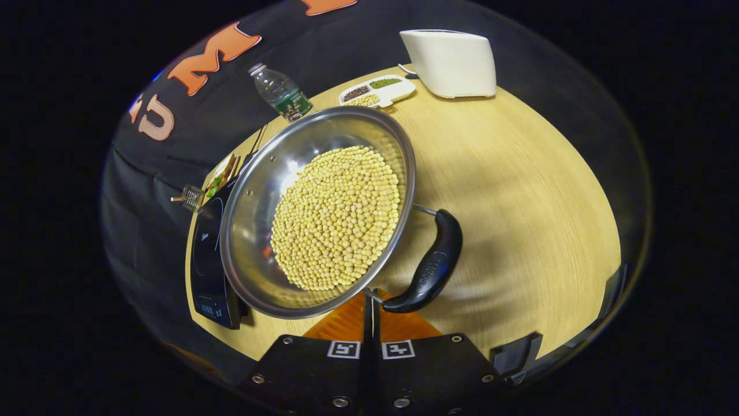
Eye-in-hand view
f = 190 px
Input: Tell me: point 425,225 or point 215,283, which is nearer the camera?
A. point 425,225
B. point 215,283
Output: A.
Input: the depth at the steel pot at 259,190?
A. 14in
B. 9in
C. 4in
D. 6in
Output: B.
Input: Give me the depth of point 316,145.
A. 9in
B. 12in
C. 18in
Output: A.
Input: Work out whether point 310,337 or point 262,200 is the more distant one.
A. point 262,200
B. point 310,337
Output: A.
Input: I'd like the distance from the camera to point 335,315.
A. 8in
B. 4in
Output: B.
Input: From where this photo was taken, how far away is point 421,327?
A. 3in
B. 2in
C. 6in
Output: A.
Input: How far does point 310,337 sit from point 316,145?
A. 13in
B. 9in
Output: B.
